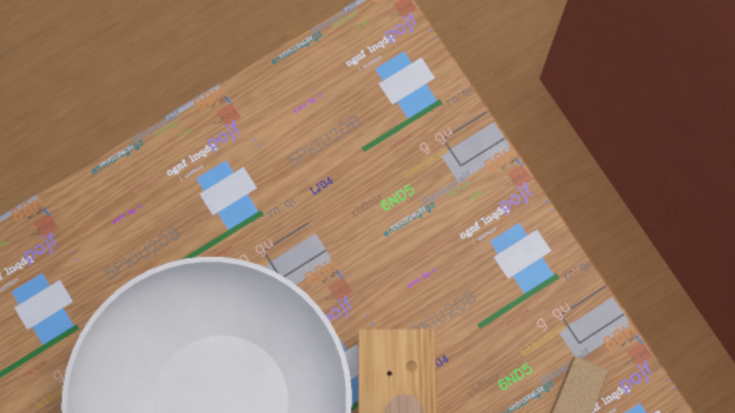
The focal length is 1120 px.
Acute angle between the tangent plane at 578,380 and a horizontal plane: 0 degrees
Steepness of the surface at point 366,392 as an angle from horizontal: 1 degree
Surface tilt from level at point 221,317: 35 degrees
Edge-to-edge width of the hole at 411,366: 10 mm
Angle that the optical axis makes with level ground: 77 degrees
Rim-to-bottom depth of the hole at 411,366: 7 mm
